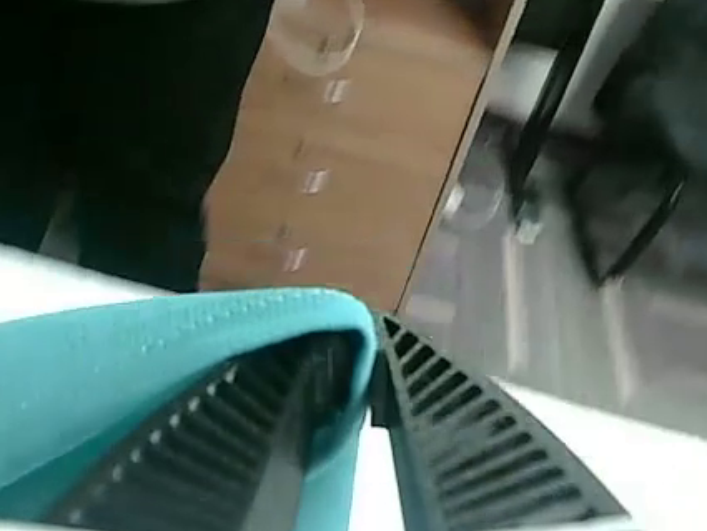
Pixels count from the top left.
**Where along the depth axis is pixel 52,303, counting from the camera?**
Approx. 45 cm.

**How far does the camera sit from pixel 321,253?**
Approx. 138 cm.

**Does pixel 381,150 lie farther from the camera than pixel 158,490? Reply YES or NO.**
YES.

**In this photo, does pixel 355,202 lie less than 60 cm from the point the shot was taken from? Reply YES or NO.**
NO.

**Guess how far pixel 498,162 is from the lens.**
Approx. 187 cm.

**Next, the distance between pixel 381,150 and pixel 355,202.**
Approx. 12 cm.

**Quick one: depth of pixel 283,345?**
Approx. 12 cm.

